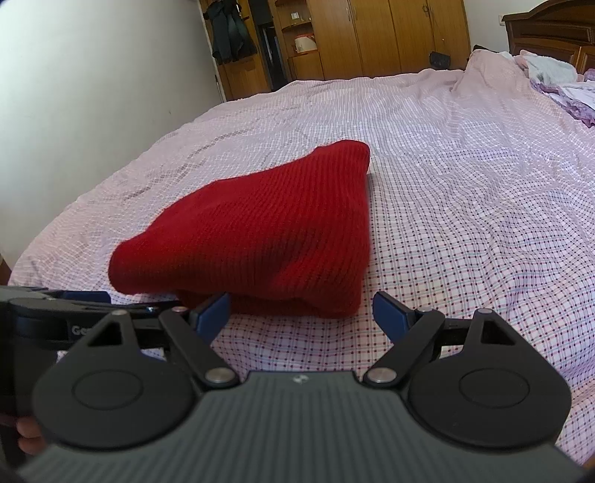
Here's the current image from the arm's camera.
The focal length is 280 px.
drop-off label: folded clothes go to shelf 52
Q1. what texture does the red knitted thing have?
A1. it has a ribbed knit texture with fine lines running along it.

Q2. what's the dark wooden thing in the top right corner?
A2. it looks like the carved headboard of the bed.

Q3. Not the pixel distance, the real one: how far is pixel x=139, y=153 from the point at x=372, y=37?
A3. I'd say 248.1 cm.

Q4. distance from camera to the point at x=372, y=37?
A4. Its depth is about 215.2 cm.

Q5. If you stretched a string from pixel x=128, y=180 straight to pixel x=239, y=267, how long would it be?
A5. Estimated: 71.1 cm.

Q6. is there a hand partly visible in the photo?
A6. yes, a bit of a hand shows at the left edge.

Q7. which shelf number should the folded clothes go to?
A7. they should go to shelf 52.

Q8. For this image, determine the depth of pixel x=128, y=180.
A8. 66.8 cm.

